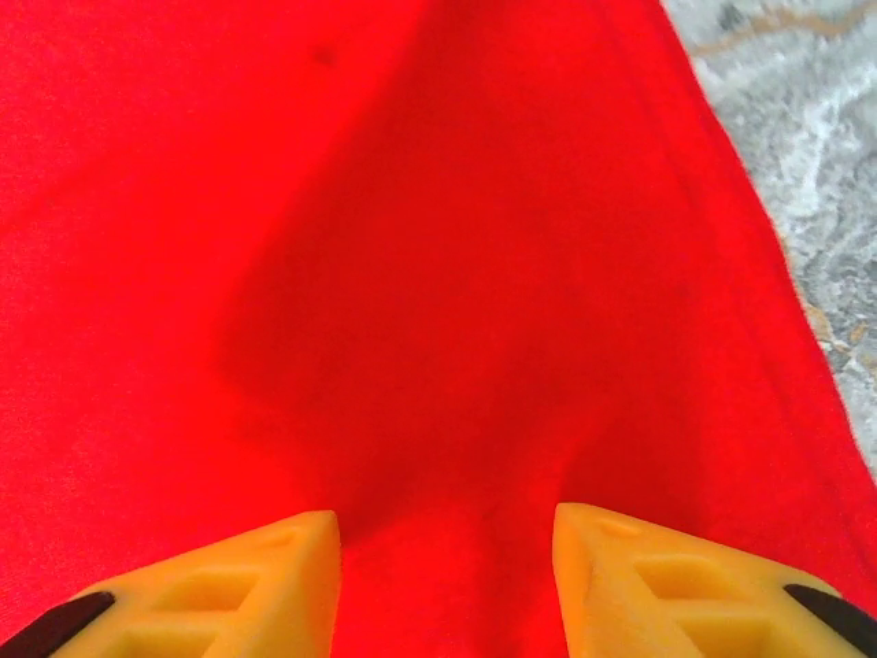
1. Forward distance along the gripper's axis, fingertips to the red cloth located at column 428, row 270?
2.0 cm
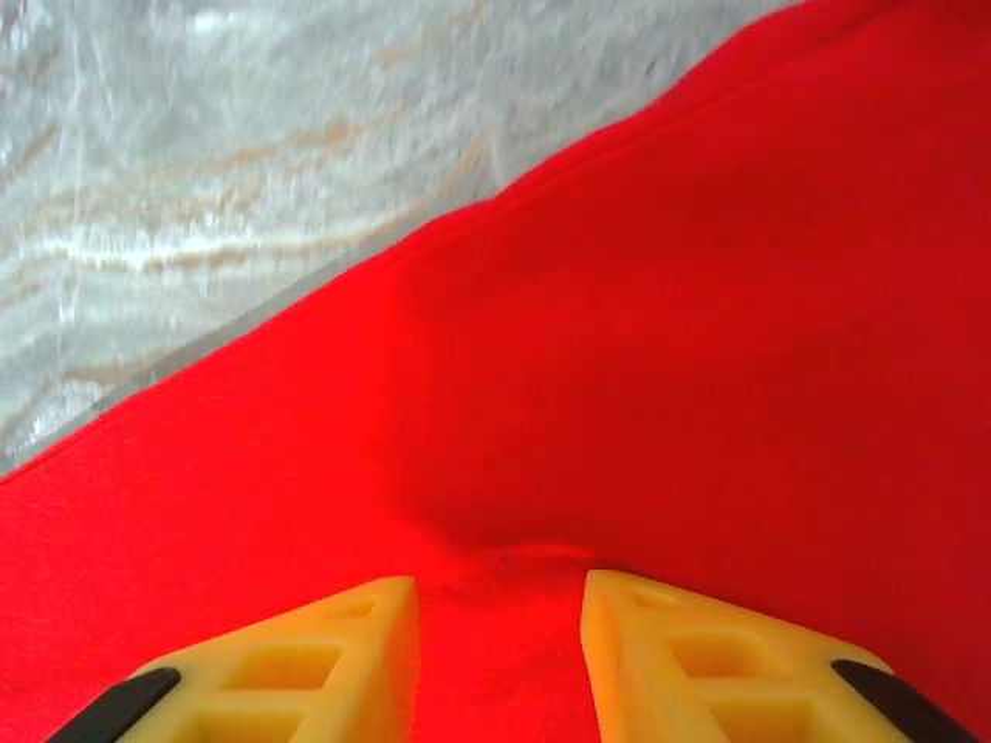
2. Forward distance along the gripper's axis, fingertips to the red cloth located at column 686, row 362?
0.8 cm
